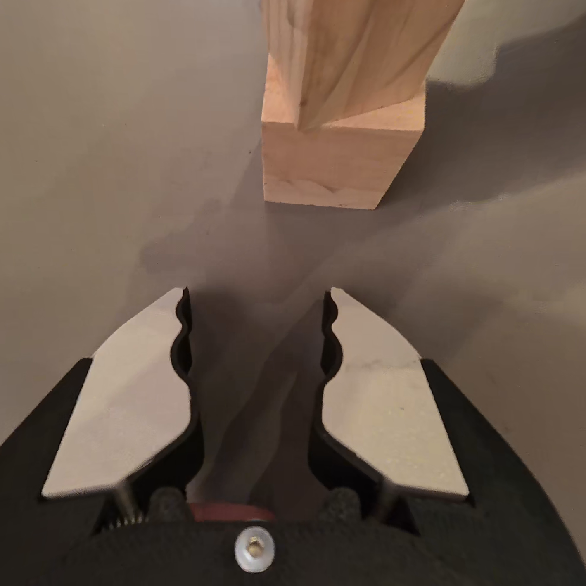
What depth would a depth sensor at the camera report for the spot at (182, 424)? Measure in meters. 0.068 meters
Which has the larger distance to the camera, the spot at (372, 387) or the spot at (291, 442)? the spot at (291, 442)
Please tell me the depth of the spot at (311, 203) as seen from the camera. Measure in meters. 0.158 meters
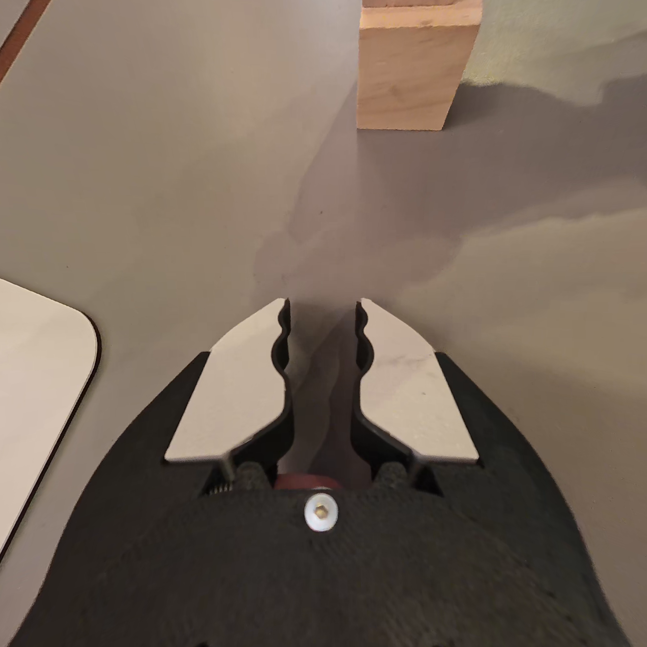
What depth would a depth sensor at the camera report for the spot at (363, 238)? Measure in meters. 0.155 meters
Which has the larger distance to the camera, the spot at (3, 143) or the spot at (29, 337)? the spot at (3, 143)
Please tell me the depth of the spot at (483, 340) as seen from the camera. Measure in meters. 0.138 meters
